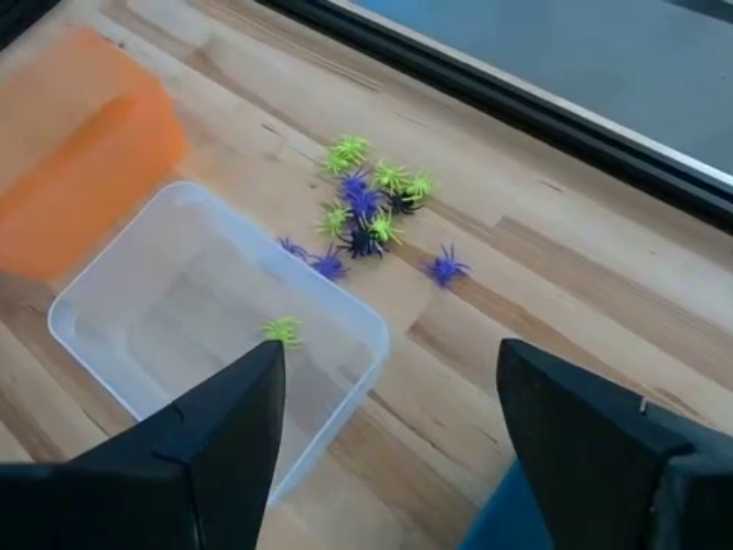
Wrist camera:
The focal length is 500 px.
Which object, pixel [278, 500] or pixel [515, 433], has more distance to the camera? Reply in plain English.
That's pixel [278, 500].
